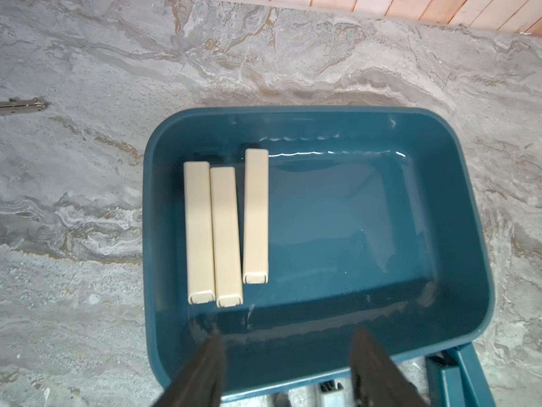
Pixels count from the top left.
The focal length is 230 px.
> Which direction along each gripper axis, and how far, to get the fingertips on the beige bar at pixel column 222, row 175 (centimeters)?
left: 7.2, then up: 0.4, then forward: 17.3
